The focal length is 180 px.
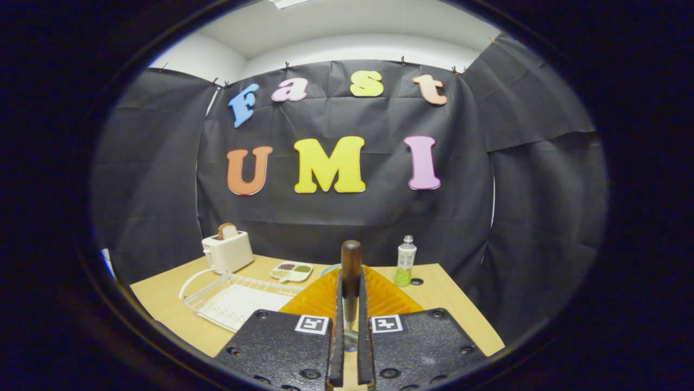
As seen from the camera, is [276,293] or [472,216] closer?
[276,293]

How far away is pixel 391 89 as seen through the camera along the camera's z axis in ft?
2.44

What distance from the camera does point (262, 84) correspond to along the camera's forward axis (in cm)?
75.9

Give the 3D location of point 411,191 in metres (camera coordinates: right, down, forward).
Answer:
(0.274, -0.045, 0.776)

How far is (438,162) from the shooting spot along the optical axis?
2.462 ft

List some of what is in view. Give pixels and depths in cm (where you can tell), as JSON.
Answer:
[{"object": "spoon", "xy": [351, 271]}, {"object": "white dish rack", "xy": [233, 299], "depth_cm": 33.6}, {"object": "tabletop", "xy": [162, 296]}]

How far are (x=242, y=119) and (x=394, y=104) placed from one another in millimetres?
880

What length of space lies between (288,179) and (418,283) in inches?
30.14

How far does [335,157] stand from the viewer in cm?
79.2

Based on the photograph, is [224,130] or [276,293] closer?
[276,293]

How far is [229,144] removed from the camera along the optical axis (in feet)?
2.62

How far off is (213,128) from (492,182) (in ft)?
5.70

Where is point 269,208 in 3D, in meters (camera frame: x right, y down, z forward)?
(-0.419, 0.048, 0.817)

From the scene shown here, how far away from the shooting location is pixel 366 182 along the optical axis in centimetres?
78.9

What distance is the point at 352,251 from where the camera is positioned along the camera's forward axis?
11.4 centimetres

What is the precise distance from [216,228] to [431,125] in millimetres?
1403

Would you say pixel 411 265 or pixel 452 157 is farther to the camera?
pixel 452 157

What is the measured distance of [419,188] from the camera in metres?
0.77
